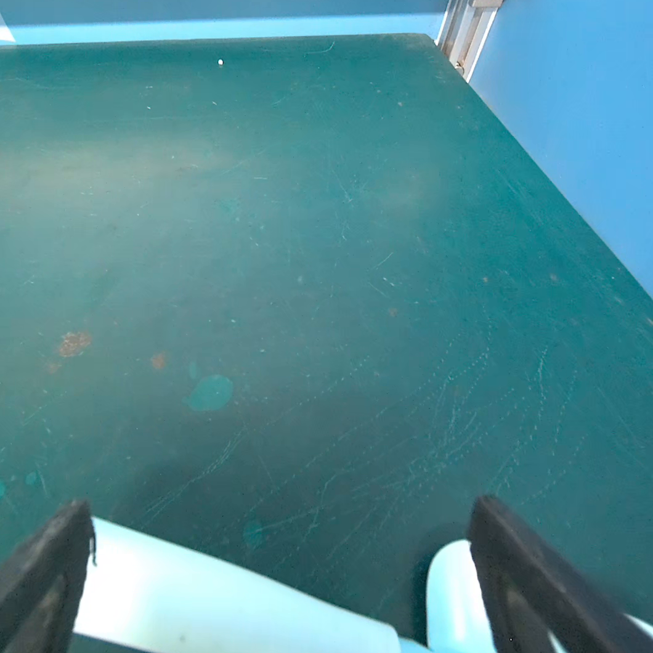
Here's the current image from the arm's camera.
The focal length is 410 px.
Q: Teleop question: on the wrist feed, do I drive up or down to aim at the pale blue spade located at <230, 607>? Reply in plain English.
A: Down, in the image.
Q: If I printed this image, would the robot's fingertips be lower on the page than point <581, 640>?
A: No.
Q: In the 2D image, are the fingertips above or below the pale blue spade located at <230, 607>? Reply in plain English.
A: The fingertips appear above the pale blue spade located at <230, 607> in the 2D image.
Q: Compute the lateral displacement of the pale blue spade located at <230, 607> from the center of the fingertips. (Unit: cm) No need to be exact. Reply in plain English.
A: 1 cm left, approximately.
